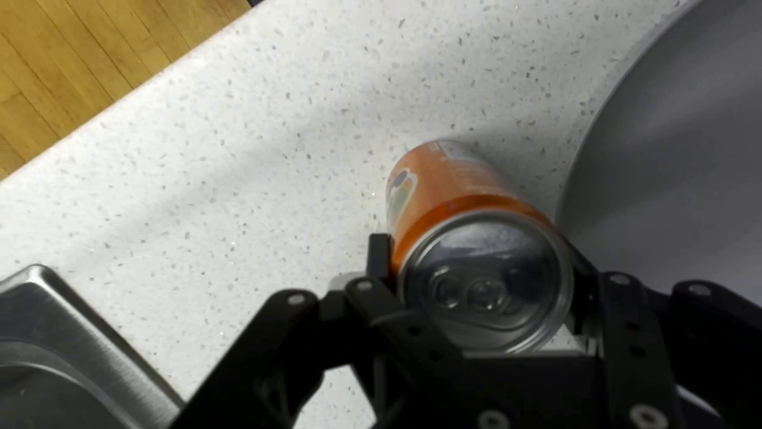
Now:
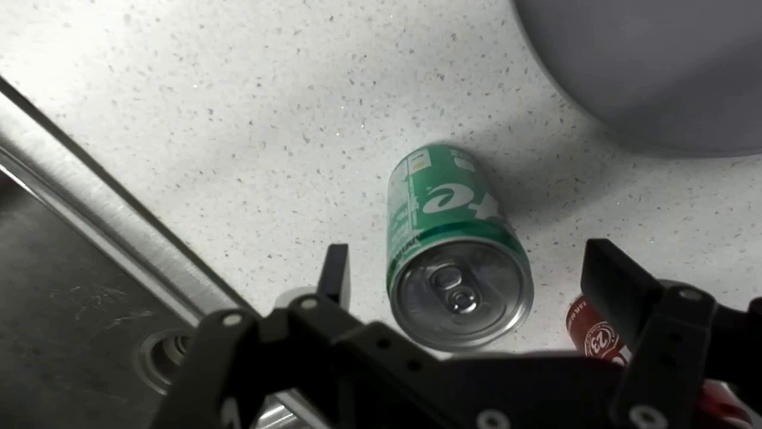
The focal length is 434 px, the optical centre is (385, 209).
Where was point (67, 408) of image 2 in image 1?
out of view
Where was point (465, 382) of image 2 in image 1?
on the gripper
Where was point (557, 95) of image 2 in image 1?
hidden
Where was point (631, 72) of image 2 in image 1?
hidden
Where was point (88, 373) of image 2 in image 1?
out of view
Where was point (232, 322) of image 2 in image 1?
on the gripper
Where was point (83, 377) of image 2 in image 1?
out of view
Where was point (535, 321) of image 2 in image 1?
out of view
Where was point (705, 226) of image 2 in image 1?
out of view
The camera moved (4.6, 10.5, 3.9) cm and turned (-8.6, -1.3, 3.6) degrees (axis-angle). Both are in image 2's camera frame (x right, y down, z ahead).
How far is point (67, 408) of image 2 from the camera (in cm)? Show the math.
Match in image 1: out of view, so can't triangulate
Depth by eye ≈ 53.0 cm
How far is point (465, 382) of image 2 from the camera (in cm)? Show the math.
Match in image 1: it moves with the camera, so can't triangulate
Depth by eye ≈ 7.8 cm
